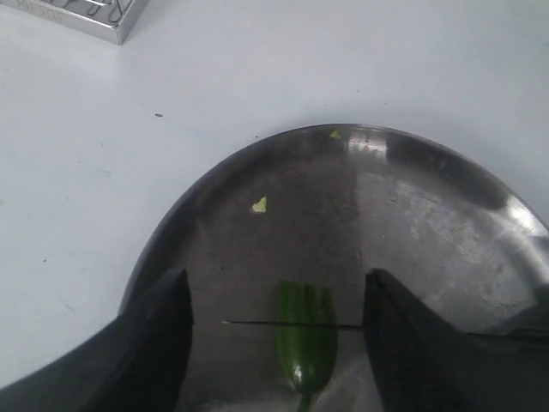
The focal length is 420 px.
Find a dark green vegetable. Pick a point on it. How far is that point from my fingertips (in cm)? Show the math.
Where the fingertips would meet: at (279, 300), depth ≈ 12.0 cm
Dark green vegetable: at (306, 339), depth ≈ 20.2 cm
Ahead = object depth - fingertip depth = 20.2 - 12.0 = 8.2 cm
Right of the fingertips ≈ 1.4 cm
Down from the fingertips ≈ 4.1 cm
Distance = √(ahead² + right² + down²) = √(8.2² + 1.4² + 4.1²) = 9.3 cm
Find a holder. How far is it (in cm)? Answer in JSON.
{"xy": [86, 13], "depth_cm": 28.0}
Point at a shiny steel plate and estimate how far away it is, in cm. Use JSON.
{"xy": [420, 197], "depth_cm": 26.9}
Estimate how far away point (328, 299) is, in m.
0.223
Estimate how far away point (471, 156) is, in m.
0.292
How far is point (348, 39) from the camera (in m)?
0.327
